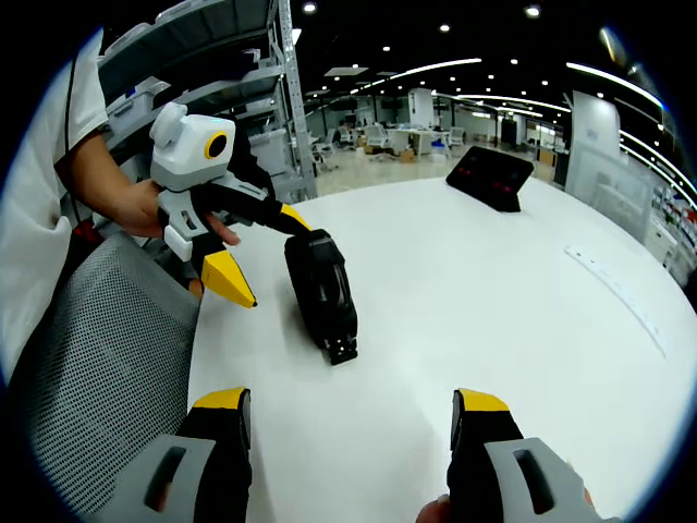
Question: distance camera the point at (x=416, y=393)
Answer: approximately 15.6 centimeters

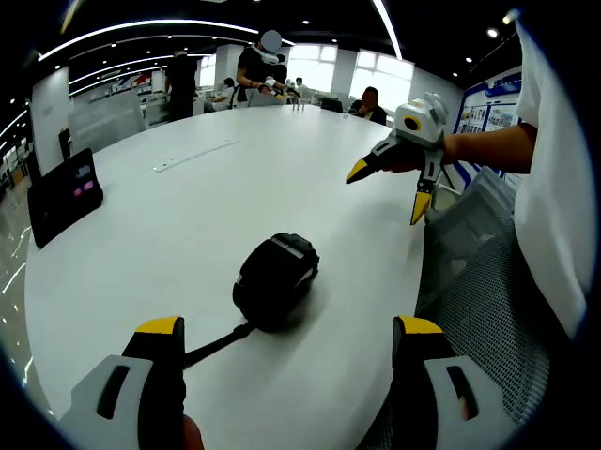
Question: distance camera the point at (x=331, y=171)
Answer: approximately 50.5 centimeters

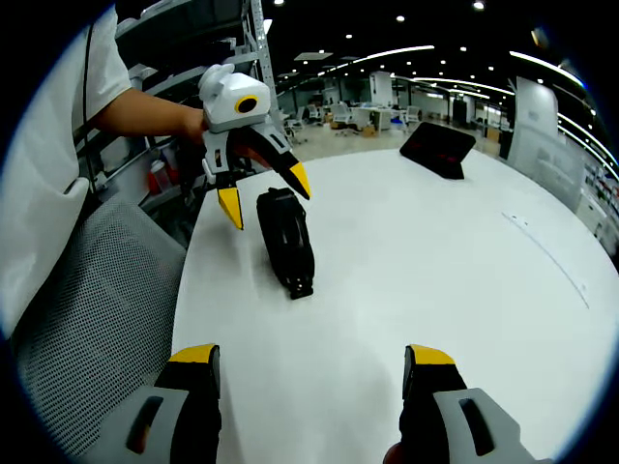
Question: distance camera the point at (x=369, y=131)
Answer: approximately 368.8 centimeters

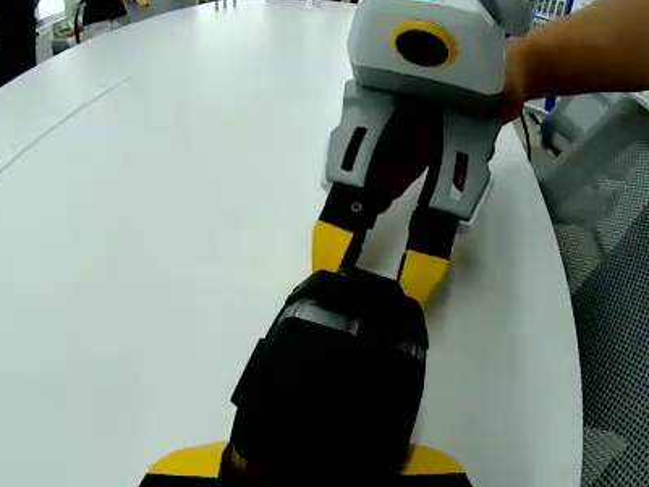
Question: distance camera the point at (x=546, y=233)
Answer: approximately 26.7 centimeters

